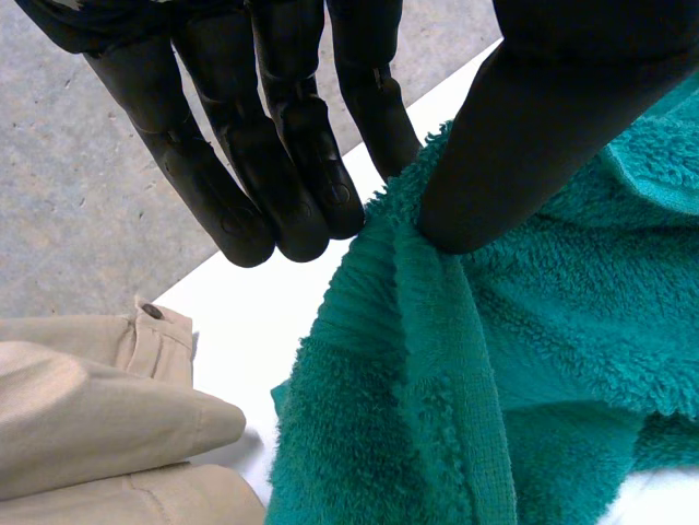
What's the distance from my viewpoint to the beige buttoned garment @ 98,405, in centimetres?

Approx. 18.0 cm

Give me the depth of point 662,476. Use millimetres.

Approx. 140 mm

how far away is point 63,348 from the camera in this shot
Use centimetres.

Approx. 27.2 cm

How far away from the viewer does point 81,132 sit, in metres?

Approx. 0.492 m

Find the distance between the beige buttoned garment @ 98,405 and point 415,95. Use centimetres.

Approx. 65.0 cm

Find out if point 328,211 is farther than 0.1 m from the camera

Yep

